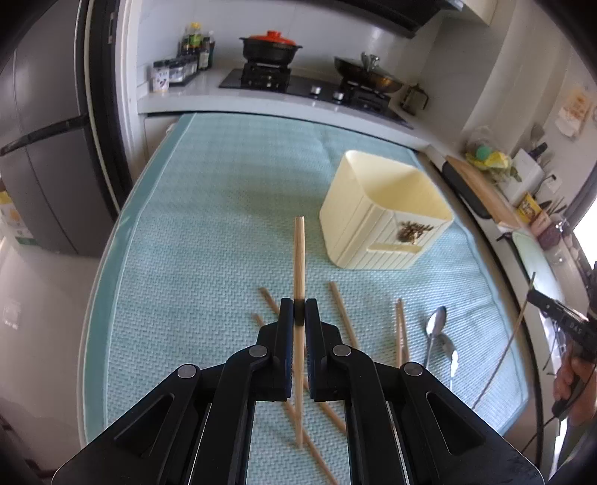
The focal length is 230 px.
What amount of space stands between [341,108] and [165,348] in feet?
2.660

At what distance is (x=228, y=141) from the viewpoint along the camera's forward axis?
504 millimetres

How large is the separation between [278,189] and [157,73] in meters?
0.581

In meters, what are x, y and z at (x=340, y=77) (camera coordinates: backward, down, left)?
(-0.971, -0.904, -0.233)

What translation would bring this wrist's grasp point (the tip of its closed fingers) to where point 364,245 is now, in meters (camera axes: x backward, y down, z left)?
(-0.155, -0.037, -0.087)

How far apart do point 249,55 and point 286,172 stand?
60.0cm

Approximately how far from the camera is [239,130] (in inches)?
21.51

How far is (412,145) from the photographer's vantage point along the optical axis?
2.376ft

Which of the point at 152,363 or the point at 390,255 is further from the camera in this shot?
the point at 390,255

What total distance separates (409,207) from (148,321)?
1.415 feet

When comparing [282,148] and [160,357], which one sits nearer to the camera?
[160,357]

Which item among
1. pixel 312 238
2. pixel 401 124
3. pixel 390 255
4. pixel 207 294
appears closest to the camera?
pixel 207 294

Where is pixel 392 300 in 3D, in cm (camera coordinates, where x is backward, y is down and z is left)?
(-34.3, 8.6, -15.4)

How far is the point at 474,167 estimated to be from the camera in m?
0.757

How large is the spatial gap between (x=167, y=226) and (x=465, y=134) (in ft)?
3.816

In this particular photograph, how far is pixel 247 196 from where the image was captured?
40.7 centimetres

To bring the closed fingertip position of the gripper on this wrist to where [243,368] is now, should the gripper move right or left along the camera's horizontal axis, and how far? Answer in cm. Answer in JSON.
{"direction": "left", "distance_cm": 1.7}

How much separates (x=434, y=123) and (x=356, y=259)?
108.6cm

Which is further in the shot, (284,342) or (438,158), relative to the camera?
(438,158)

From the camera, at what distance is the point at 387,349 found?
11.44 inches

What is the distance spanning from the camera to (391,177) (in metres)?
0.346

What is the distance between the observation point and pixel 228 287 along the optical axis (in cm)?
29.9

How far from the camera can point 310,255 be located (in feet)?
1.183

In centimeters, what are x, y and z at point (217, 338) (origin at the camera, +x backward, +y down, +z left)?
(-25.5, 11.2, 9.7)

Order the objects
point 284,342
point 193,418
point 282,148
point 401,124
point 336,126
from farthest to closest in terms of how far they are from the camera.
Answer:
point 401,124, point 336,126, point 282,148, point 284,342, point 193,418

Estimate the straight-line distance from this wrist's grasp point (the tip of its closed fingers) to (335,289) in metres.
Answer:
0.210

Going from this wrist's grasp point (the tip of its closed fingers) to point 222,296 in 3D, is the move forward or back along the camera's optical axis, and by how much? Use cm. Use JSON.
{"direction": "forward", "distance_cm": 15.9}
